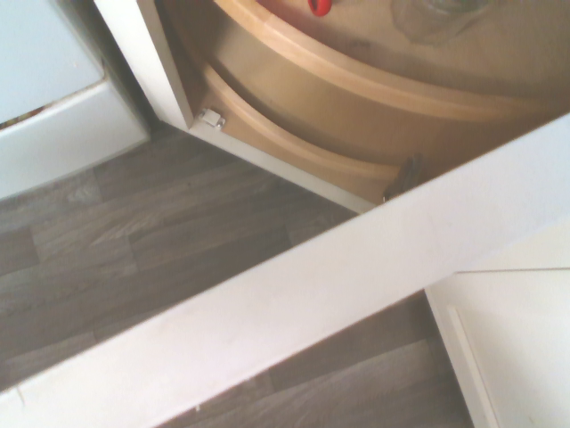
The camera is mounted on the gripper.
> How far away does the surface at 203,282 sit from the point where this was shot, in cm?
Approximately 91.3 centimetres.
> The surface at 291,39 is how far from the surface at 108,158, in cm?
approx 46.5 centimetres
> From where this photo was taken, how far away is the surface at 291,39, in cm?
Roughly 47.0 centimetres from the viewpoint.
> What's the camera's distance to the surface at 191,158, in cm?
About 92.9 centimetres.
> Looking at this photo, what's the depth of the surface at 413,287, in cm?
Looks like 11.1 centimetres.
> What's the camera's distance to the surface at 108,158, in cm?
About 83.7 centimetres.
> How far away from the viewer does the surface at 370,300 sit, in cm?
Its depth is about 11.1 centimetres.
